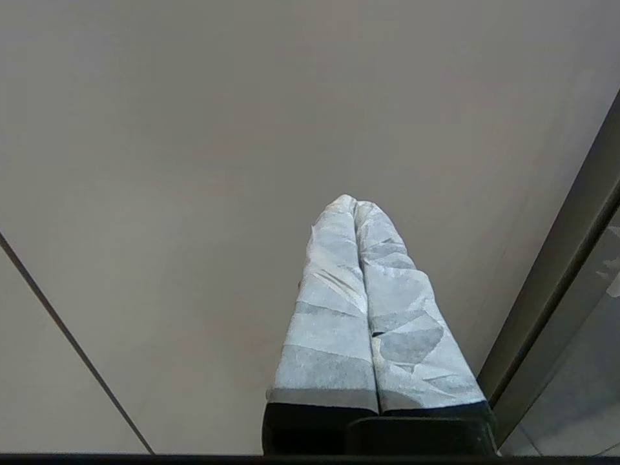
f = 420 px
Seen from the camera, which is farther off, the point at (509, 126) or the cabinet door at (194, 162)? The point at (509, 126).
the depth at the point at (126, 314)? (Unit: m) 0.34 m.
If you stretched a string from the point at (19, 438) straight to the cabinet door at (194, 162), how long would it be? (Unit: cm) 32 cm.
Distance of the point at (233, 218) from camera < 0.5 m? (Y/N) Y.
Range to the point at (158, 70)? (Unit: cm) 23 cm.
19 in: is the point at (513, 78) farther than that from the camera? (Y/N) N.
